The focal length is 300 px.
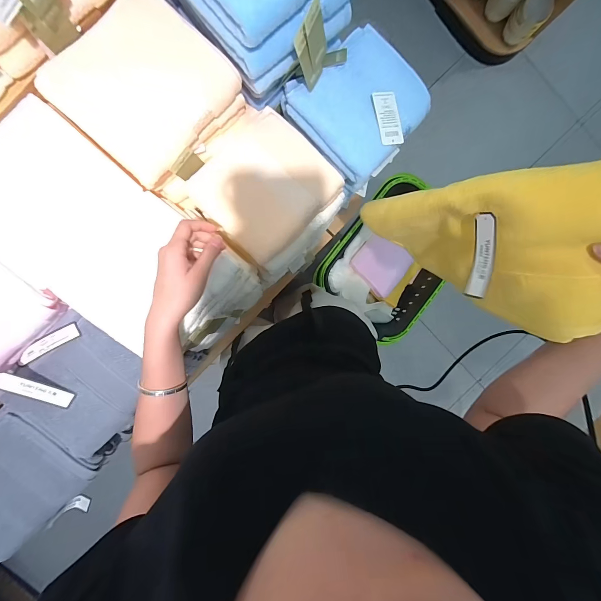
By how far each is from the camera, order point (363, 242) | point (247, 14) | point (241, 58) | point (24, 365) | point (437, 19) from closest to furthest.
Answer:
point (247, 14), point (241, 58), point (24, 365), point (363, 242), point (437, 19)

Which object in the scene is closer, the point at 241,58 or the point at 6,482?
the point at 241,58

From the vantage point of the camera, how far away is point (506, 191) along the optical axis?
0.999 feet

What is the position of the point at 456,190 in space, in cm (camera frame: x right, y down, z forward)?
(18.0, -12.7, 34.3)

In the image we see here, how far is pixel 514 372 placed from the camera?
1.233 ft

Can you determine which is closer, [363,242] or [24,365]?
[24,365]

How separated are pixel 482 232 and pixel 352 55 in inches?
13.59

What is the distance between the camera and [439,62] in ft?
4.79

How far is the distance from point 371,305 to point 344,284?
13.2 centimetres

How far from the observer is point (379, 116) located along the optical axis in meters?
0.45

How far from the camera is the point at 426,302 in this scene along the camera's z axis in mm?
1011

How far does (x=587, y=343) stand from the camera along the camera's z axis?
0.33m

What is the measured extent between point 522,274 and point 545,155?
5.519 ft

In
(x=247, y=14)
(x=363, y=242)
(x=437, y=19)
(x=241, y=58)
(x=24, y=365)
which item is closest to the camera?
(x=247, y=14)

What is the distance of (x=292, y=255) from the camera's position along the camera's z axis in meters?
0.54

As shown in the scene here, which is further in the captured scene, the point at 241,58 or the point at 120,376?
the point at 120,376

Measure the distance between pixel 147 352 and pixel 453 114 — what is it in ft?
6.14

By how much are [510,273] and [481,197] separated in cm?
9.4

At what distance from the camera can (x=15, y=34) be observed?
1.054ft

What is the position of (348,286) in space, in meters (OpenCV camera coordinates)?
(0.170, -0.048, 1.040)

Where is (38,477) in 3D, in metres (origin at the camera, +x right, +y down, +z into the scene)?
(-0.416, 0.280, 0.470)

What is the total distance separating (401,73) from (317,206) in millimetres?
249

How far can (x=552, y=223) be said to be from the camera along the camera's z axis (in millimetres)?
289
